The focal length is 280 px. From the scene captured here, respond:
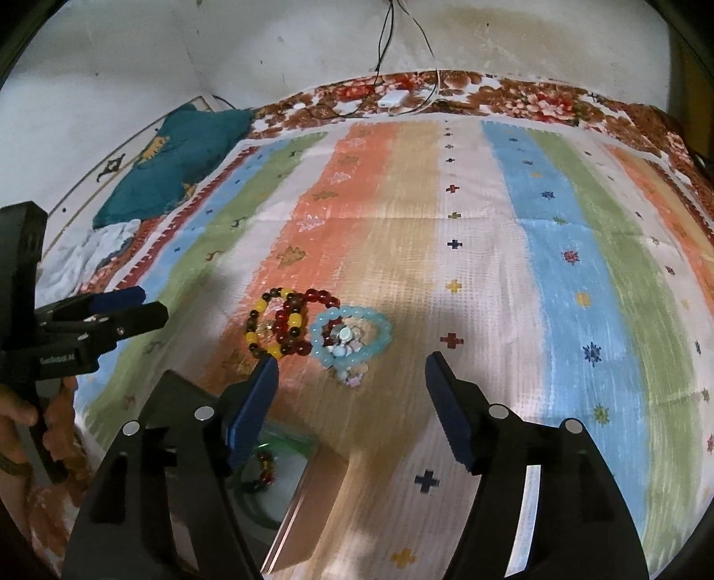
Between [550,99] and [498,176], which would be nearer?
[498,176]

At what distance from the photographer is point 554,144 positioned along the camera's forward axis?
1.322 ft

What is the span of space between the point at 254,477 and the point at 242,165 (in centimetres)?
69.2

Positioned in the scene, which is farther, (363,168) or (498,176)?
(363,168)

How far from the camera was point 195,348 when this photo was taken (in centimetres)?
26.3

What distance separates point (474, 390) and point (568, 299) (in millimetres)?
204

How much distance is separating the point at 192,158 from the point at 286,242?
0.565 m

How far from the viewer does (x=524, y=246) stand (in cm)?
25.5

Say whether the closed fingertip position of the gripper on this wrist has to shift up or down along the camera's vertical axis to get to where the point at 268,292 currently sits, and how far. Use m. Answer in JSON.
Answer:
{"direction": "up", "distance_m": 0.036}

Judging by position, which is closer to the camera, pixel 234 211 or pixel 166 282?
pixel 166 282

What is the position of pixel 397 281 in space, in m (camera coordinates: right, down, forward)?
(0.041, -0.011, 0.266)

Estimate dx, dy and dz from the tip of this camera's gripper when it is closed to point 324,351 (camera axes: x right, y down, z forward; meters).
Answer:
(-0.027, 0.012, 0.091)

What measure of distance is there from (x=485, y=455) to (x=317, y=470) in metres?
0.092

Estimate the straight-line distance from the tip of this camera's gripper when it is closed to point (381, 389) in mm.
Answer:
83

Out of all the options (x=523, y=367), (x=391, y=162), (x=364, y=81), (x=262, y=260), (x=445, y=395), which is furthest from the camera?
(x=364, y=81)

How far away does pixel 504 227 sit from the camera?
278 millimetres

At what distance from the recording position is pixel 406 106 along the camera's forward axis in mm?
641

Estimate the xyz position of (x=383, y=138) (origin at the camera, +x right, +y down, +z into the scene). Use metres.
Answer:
(0.058, -0.328, 0.517)

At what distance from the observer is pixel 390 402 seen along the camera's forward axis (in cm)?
19.1

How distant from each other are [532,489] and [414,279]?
21.5 centimetres

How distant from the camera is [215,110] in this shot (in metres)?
0.930

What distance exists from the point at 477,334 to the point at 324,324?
13.0 cm

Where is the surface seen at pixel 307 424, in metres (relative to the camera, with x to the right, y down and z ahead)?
(-0.038, 0.103, 0.194)

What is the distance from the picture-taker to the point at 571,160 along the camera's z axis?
1.165 feet

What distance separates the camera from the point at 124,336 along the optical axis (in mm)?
117

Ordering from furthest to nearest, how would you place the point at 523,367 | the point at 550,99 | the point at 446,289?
the point at 550,99 > the point at 446,289 > the point at 523,367

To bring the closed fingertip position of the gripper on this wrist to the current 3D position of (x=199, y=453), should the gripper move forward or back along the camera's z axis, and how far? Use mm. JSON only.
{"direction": "back", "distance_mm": 74}
